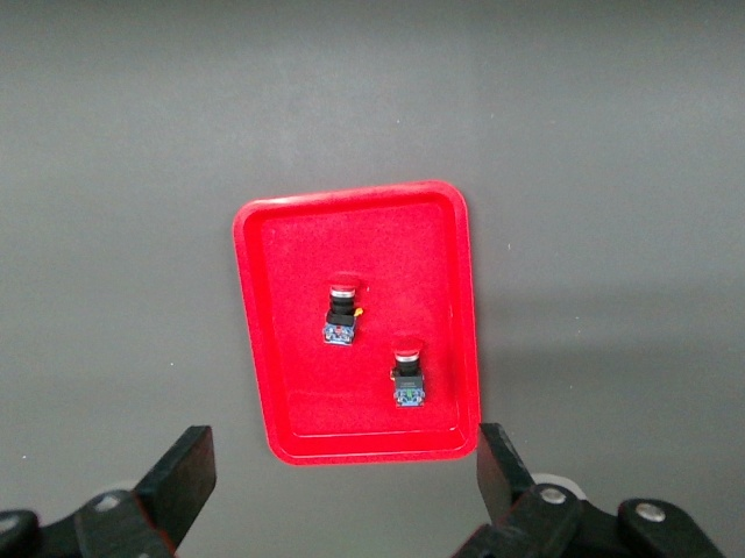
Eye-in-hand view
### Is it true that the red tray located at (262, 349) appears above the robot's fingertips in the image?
Yes.

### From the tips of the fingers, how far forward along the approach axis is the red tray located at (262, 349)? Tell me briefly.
Around 379 millimeters forward.

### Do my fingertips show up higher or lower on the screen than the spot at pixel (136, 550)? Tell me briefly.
The fingertips are higher in the camera image.

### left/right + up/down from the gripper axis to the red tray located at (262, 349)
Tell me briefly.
It's 128 millimeters to the left and 50 millimeters down.

